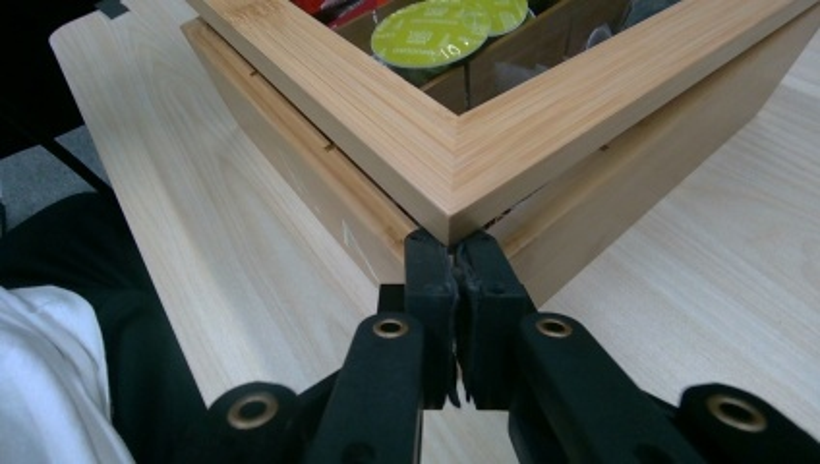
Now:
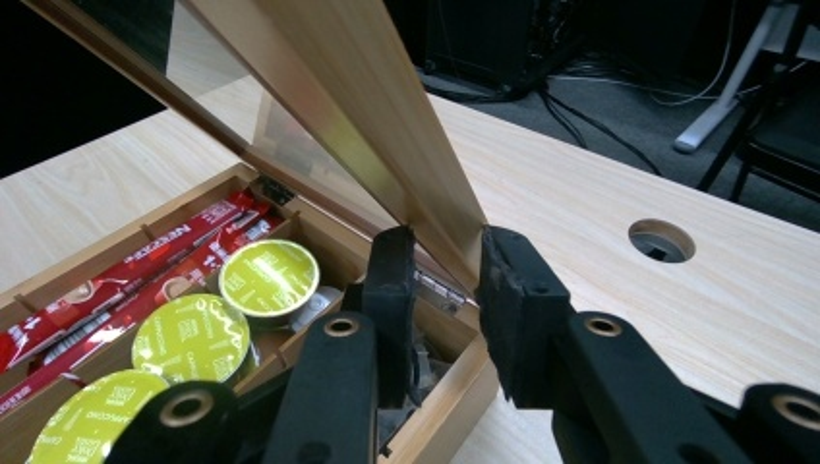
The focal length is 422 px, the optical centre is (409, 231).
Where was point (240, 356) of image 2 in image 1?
[521, 17]
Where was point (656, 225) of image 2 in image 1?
out of view
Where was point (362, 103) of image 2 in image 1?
moved
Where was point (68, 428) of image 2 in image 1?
[398, 27]
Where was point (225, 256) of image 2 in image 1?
out of view
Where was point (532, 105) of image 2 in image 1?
out of view
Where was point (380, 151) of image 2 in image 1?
moved
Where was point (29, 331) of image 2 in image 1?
out of view
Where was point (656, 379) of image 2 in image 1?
on the gripper
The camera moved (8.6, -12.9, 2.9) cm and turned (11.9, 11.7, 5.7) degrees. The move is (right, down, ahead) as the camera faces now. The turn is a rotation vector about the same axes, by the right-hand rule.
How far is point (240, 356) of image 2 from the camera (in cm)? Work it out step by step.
In image 1: (521, 17)
Lens distortion: small
Without the rotation = (521, 17) rotated by (-11.9, -11.7, -5.7) degrees = (412, 117)
Parallax in y = 117 - 356 = -239 px
Pixels from centre = 117 - 231 = -114 px
Depth = (focal length * move down - pixels from centre * move ahead) / parallax = (422 * (-12.9) - (-114) * 2.9) / (-239) = (-5443.8 - (-330.6)) / (-239) = -5113.2 / (-239) = 21.4 cm
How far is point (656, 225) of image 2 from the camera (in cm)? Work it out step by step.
In image 1: out of view, so can't triangulate
Depth by eye ~ 35.7 cm
